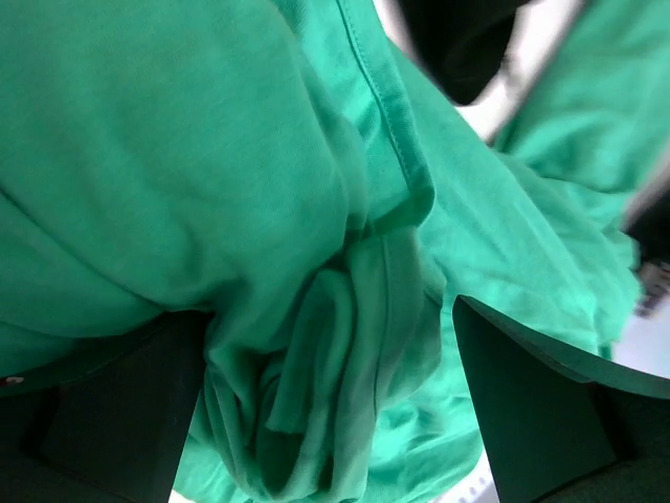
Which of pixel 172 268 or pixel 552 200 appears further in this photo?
pixel 552 200

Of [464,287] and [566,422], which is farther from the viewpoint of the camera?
[464,287]

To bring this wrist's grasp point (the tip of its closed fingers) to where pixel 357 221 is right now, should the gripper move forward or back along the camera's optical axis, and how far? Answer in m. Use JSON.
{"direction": "back", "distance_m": 0.020}

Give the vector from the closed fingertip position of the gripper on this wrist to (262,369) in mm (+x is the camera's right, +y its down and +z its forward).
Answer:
(-23, 19, -17)

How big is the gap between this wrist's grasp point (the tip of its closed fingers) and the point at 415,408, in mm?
73

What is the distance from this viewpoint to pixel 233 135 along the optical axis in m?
0.101

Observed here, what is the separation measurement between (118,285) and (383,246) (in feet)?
0.246

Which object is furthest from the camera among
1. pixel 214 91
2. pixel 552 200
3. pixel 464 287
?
pixel 552 200

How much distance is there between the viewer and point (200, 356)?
138 millimetres

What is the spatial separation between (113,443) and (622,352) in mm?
452

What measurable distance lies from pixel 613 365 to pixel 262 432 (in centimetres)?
10.0

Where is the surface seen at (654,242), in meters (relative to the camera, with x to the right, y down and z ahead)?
(0.259, -0.013, 0.331)

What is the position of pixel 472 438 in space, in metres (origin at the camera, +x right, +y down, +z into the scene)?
(0.072, 0.096, 0.216)

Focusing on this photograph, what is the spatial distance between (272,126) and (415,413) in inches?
5.65

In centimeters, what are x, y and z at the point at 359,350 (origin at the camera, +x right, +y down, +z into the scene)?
(0.6, 2.7, 12.0)

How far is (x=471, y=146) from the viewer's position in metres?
0.153

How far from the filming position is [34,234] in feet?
0.322

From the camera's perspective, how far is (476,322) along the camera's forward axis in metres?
0.127

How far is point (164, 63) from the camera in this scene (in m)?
0.093

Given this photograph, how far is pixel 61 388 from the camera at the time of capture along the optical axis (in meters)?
0.071

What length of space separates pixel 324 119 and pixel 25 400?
0.094m

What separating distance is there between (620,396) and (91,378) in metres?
0.093

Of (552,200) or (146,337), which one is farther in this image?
(552,200)

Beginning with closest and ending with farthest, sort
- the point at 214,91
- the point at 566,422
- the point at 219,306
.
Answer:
1. the point at 566,422
2. the point at 214,91
3. the point at 219,306

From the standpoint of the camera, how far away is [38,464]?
0.064 m

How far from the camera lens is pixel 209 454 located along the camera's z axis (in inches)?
5.97

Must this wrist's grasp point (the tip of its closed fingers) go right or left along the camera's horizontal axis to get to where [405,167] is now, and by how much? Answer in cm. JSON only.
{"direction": "right", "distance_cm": 2.4}
